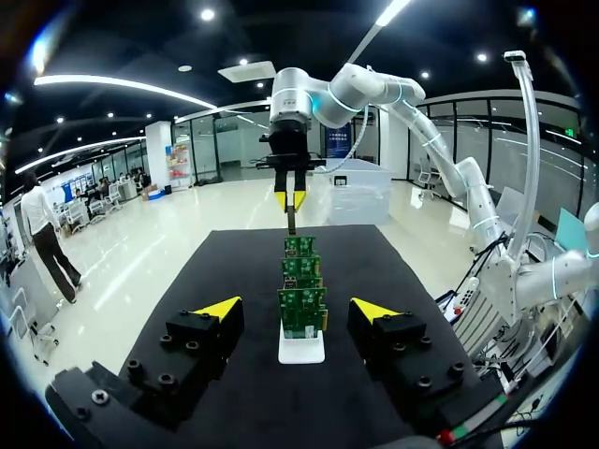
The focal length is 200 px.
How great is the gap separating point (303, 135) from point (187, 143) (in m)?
6.03

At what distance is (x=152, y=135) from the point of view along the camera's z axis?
422.6 cm

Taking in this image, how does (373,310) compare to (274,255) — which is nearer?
(373,310)

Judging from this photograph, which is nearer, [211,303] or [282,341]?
[282,341]

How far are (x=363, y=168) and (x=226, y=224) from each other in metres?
2.13

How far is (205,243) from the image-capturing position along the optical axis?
0.68m

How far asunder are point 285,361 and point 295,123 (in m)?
0.42

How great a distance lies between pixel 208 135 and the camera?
4767mm

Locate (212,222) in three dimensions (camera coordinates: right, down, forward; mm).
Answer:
(-1392, -89, 2895)

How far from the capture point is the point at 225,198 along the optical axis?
13.129ft

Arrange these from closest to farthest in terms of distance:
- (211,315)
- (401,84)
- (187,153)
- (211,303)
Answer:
(211,315) → (211,303) → (401,84) → (187,153)

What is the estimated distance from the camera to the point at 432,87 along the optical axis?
273.9 centimetres

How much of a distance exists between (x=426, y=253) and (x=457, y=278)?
1.737 feet

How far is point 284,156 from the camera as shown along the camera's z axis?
14.29 inches

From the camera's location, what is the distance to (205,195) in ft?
14.19

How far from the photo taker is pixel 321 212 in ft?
9.27

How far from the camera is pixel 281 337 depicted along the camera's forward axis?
32.6cm

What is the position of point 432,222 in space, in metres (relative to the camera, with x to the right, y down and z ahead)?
(2.219, -0.095, 2.791)

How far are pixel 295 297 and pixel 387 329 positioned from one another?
0.667 feet

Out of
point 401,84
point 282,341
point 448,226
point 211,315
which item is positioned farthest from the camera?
point 448,226

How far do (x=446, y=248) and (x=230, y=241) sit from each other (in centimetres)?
253.8

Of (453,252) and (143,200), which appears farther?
(143,200)

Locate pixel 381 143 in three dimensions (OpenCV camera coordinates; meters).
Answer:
(2.297, -2.414, 4.953)
